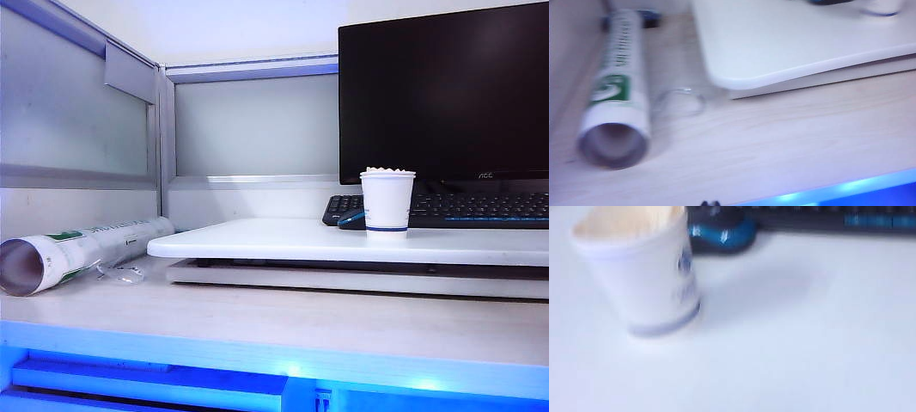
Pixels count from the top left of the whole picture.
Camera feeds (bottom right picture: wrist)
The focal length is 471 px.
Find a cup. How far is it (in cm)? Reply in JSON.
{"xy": [642, 263], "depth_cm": 29.7}
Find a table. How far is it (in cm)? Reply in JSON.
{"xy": [897, 373], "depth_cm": 28.9}
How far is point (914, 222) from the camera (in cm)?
41.0
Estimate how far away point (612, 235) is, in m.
0.322
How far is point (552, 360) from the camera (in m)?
0.350
